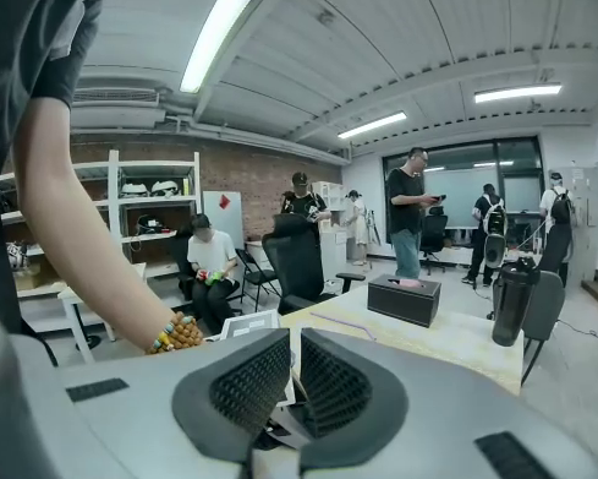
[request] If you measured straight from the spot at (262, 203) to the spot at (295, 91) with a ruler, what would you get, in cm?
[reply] 205.1 centimeters
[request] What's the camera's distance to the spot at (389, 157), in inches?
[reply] 164.7 inches
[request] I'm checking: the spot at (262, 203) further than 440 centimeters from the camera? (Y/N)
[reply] N
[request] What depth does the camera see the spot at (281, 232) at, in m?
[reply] 1.393 meters
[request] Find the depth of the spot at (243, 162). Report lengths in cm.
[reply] 322.6 centimeters
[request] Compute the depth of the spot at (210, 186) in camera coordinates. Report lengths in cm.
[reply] 286.5 centimeters
